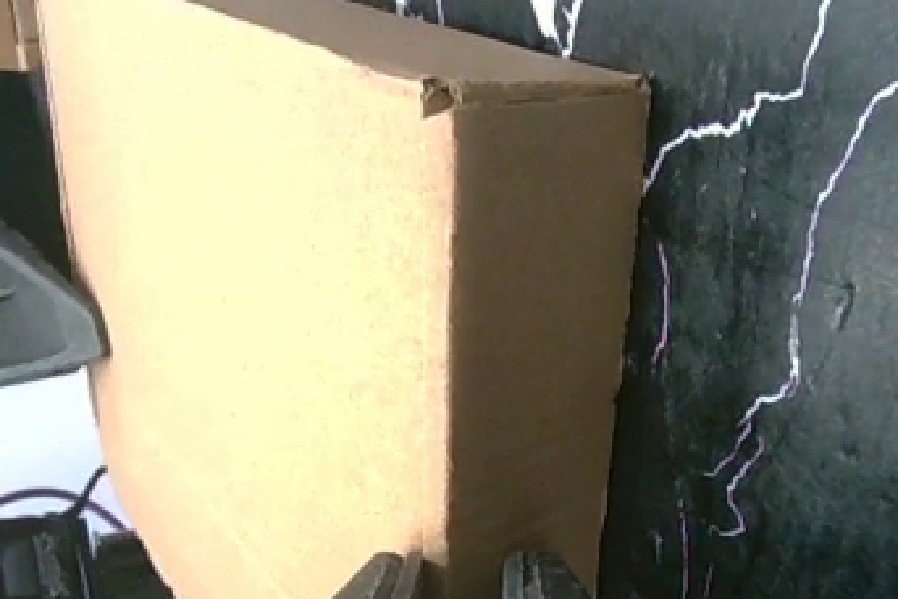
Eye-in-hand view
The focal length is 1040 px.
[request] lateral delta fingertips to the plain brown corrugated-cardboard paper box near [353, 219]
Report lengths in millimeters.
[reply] 14 millimeters to the left
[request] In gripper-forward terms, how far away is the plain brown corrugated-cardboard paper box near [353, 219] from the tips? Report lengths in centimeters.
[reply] ~3.2 centimeters
